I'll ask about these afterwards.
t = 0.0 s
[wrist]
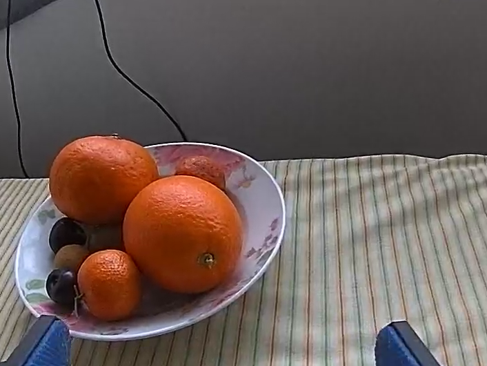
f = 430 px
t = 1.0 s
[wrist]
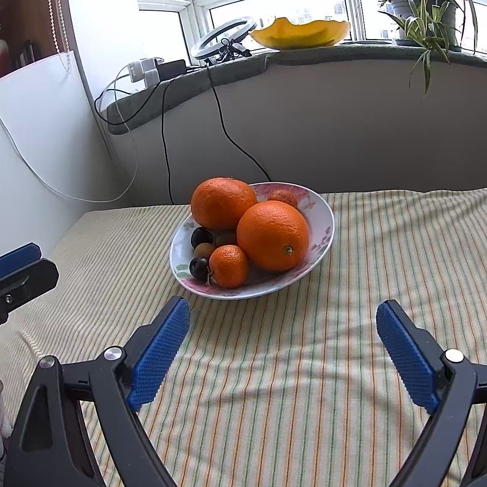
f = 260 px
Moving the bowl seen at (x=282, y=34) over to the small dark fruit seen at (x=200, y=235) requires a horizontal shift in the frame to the left.
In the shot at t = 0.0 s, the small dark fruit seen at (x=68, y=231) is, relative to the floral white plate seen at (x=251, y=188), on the left.
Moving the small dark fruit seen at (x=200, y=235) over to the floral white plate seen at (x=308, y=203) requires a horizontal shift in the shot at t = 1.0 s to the right.
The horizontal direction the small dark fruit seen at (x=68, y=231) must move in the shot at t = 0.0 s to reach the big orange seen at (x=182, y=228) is right.
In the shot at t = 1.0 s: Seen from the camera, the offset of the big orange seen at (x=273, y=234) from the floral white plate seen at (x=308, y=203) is 1.4 inches left, 1.3 inches down and 3.3 inches back.
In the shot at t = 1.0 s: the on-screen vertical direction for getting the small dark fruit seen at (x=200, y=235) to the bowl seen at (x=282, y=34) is up
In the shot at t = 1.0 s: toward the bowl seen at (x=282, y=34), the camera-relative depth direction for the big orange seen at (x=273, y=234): farther
